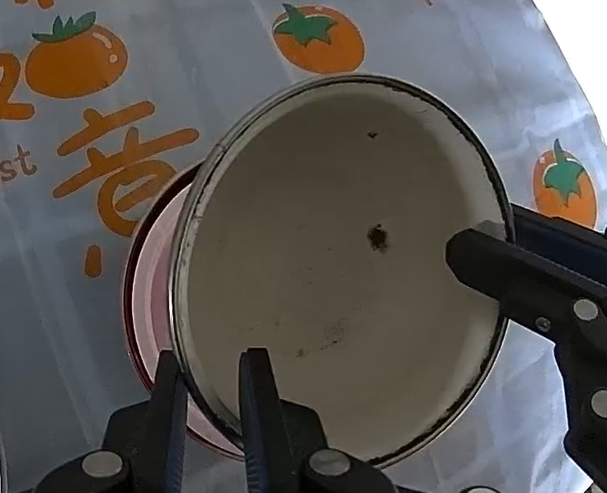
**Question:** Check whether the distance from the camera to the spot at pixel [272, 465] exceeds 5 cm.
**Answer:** Yes.

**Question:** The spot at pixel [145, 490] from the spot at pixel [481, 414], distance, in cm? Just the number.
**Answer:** 27

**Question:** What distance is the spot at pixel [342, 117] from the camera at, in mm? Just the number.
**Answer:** 143

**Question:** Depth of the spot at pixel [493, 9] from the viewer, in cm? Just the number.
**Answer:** 38

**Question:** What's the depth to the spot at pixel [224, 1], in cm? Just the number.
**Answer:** 28

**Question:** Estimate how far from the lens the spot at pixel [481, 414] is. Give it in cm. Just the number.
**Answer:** 29

